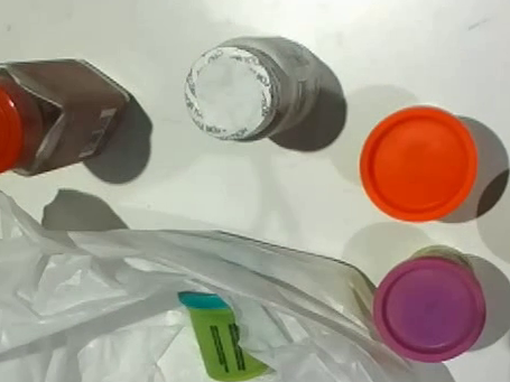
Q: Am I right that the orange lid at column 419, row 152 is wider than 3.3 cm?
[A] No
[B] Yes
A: [B] Yes
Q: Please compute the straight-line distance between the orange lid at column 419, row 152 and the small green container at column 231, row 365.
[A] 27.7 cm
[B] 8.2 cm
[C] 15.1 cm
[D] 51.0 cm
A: [C] 15.1 cm
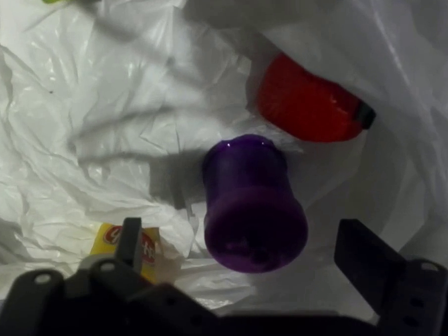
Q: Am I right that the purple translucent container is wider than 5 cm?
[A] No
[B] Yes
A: [A] No
